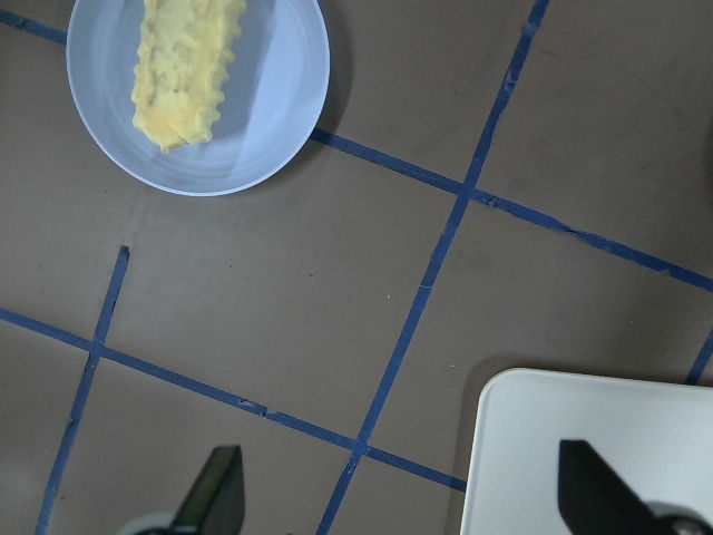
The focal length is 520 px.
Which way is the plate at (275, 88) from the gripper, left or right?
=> Left for the plate at (275, 88).
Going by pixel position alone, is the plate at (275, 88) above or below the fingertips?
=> The plate at (275, 88) appears above the fingertips in the camera image.
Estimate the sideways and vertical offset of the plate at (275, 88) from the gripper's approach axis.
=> Move the gripper 78 millimetres to the left and 170 millimetres up.
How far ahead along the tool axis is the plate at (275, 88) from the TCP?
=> It's 267 millimetres.
